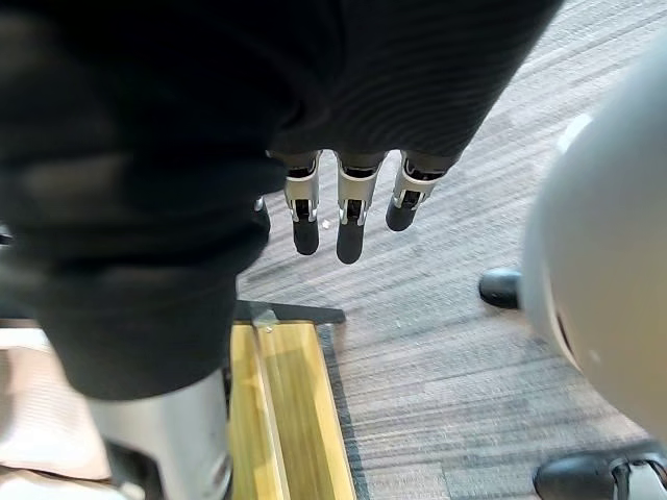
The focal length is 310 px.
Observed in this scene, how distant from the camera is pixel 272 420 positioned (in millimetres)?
377

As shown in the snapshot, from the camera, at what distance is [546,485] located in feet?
1.45

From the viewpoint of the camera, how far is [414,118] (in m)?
0.07

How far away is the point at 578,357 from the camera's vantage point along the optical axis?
0.536ft

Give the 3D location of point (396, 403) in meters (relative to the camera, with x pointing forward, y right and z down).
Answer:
(0.562, 0.128, 0.256)

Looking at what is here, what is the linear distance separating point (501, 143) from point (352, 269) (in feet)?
1.13

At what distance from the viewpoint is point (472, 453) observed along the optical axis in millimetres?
503

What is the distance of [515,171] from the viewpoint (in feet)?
1.74

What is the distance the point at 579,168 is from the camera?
0.13m

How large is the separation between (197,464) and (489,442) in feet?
1.87

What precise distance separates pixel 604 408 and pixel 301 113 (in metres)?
0.61

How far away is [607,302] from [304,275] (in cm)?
56.8

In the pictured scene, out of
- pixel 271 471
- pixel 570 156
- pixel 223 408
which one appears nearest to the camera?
pixel 223 408

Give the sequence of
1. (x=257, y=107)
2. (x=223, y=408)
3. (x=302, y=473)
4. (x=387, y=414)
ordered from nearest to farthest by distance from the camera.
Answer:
(x=257, y=107) → (x=223, y=408) → (x=302, y=473) → (x=387, y=414)

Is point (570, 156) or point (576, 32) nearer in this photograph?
point (570, 156)

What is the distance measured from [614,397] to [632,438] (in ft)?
1.42

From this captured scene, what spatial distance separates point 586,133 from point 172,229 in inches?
6.55

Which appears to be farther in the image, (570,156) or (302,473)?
(302,473)

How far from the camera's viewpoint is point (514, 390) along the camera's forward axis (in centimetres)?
49.1

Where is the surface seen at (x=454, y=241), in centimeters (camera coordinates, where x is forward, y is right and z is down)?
(55.7, 23.1, -3.6)

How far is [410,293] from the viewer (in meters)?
0.58

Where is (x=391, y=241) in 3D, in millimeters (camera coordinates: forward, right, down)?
(606, 128, -39)

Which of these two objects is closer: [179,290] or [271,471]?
[179,290]
